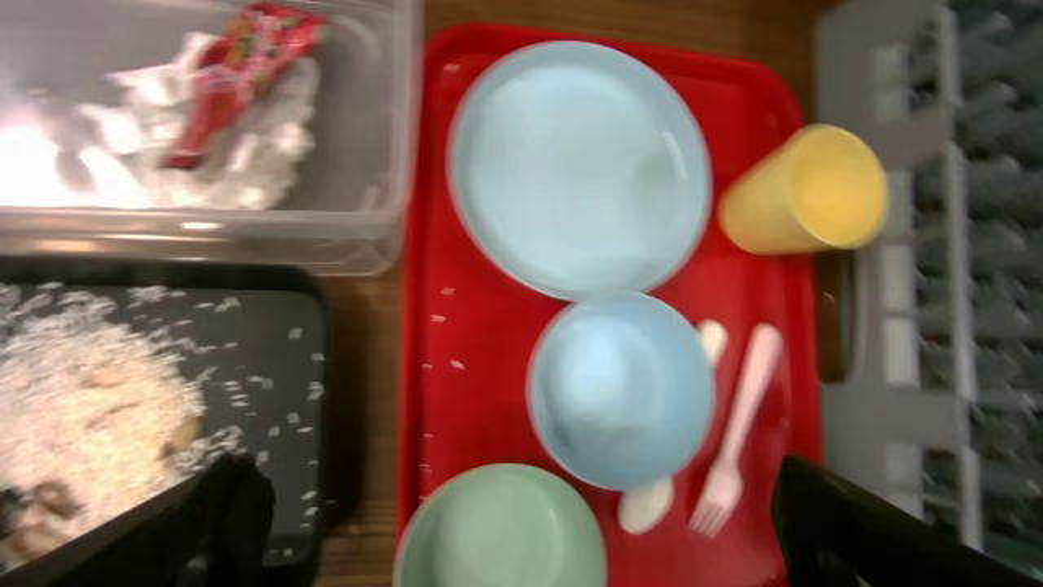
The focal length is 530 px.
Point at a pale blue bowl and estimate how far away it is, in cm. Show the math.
Position in the image: (621, 375)
Edges: (620, 294), (620, 489)
Span in the image = 489 - 294 = 195 px
Actual span ≈ 12.1 cm
Depth = focal length × actual span / span in the image = 530 × 12.1 / 195 = 32.9 cm
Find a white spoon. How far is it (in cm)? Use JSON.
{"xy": [646, 503], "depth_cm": 35.6}
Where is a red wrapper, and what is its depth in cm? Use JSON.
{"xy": [272, 35], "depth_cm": 32.0}
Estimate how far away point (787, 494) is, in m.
0.090
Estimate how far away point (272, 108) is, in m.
0.309
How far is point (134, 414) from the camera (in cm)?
30.0
